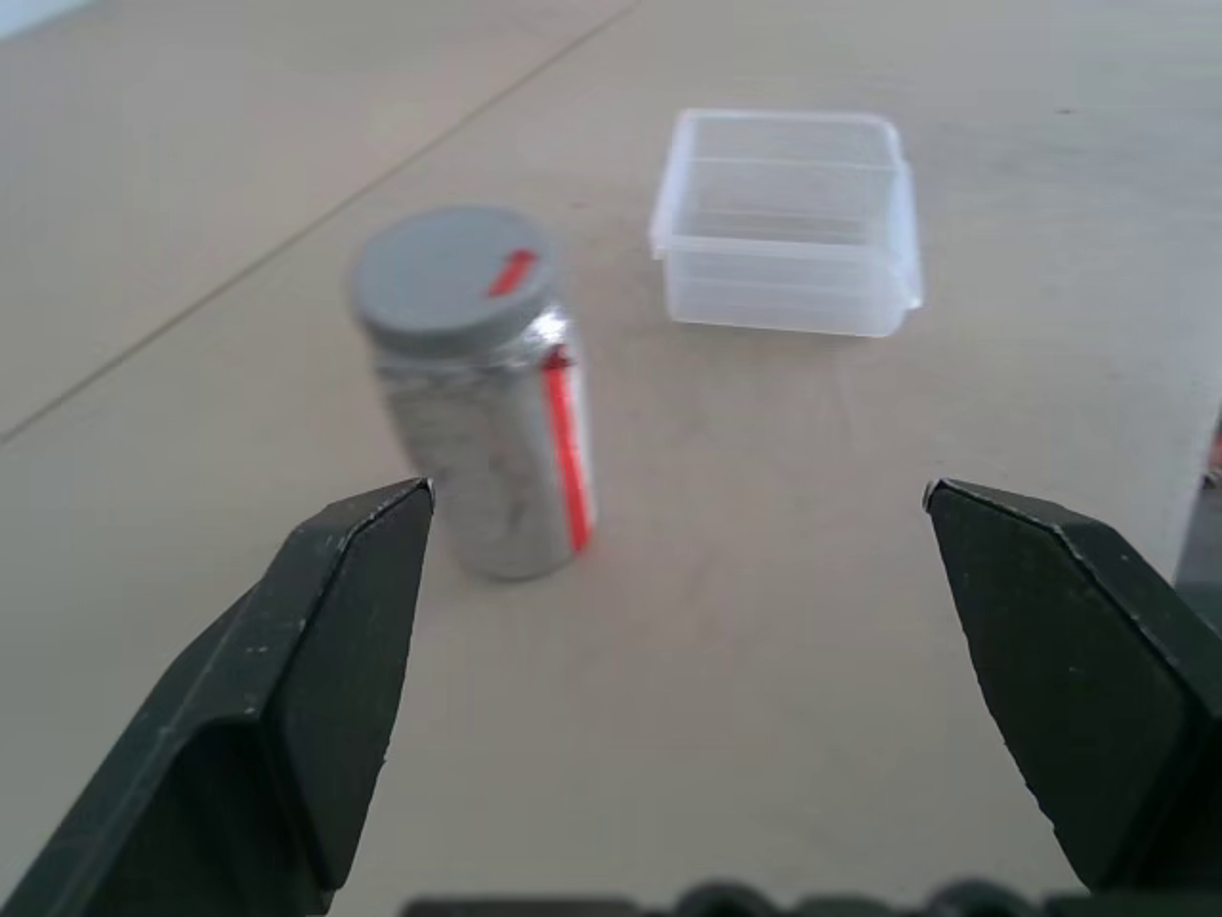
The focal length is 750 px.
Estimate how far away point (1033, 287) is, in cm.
30.2
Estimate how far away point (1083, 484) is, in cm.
24.4
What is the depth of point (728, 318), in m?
0.292
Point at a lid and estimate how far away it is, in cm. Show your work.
Location: (451, 277)
Opposite edges: (352, 293), (553, 268)
Size in the image = √((553 - 352)² + (293 - 268)²) = 203 px
Actual size ≈ 4.5 cm
Depth = focal length · actual size / size in the image = 750 · 4.5 / 203 = 16.6 cm
